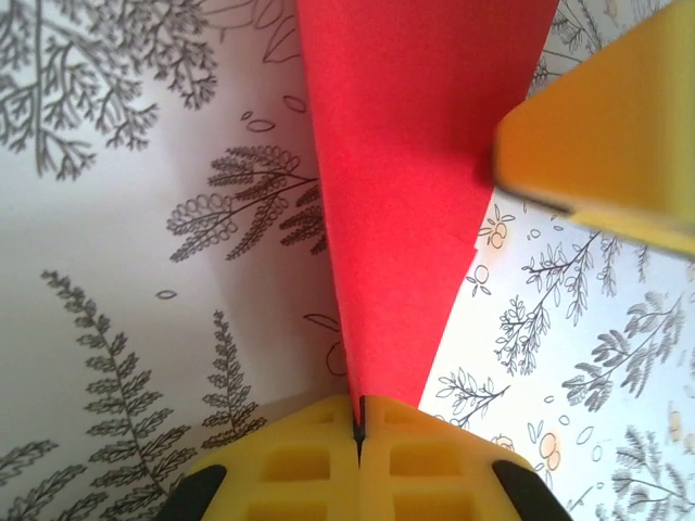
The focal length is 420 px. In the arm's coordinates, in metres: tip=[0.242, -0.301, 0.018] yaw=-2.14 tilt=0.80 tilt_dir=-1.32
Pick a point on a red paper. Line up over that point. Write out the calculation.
Red paper: at (416, 78)
Spot straight below the gripper: (347, 411)
Offset right in the picture ~ 0.017 m
Offset up in the picture ~ 0.082 m
Picture right, in the arm's axes = (cos(yaw), sin(yaw)) = (cos(-2.14), sin(-2.14)) = (-0.539, -0.842)
Picture up, in the arm's axes = (-sin(yaw), cos(yaw)) = (0.842, -0.539)
Move = offset right * picture right + offset up * picture up = 0.017 * (-0.539, -0.842) + 0.082 * (0.842, -0.539) = (0.060, -0.059) m
Target = tip + move = (0.242, -0.301) + (0.060, -0.059) = (0.302, -0.360) m
Distance to move = sqrt(0.060**2 + (-0.059)**2) = 0.084 m
Lined up already (within 0.02 m)? 0.084 >= 0.02, so no
